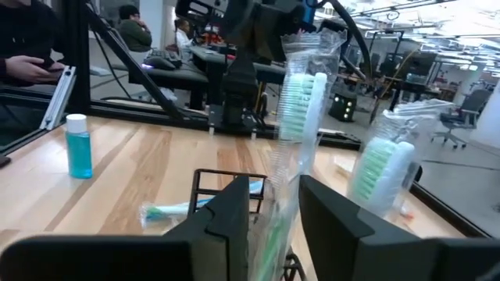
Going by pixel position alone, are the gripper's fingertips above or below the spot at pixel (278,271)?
above

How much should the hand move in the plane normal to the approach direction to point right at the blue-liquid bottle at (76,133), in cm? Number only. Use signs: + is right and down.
(-24.4, 5.2)

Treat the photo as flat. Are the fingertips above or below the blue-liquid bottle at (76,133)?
below

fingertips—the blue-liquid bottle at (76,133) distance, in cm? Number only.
33.5

